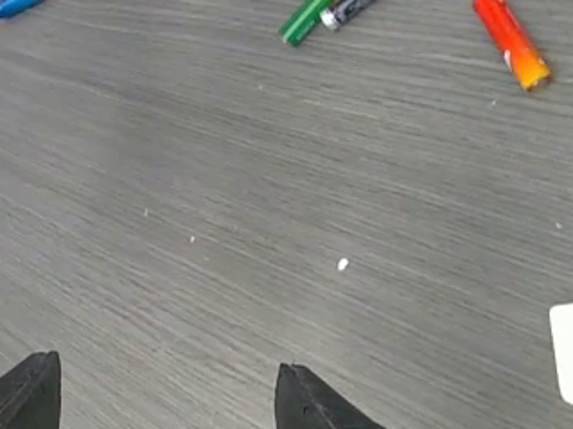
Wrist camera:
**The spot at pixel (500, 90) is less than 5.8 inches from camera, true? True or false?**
False

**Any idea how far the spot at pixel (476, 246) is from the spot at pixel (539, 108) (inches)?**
2.1 inches

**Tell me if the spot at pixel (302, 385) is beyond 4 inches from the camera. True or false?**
True

